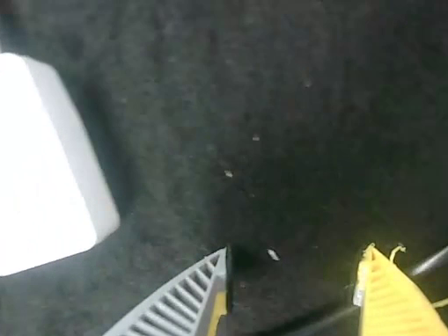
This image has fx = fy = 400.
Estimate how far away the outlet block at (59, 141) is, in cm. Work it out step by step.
Real span ≈ 5.1 cm
Edge pixels: (59, 76), (59, 259)
Span in pixels = 259 - 76 = 183 px
Depth = focal length × real span / span in pixels = 400 × 5.1 / 183 = 11.1 cm
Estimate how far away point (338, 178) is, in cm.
12.3
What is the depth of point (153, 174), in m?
0.123
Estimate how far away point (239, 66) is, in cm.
11.6
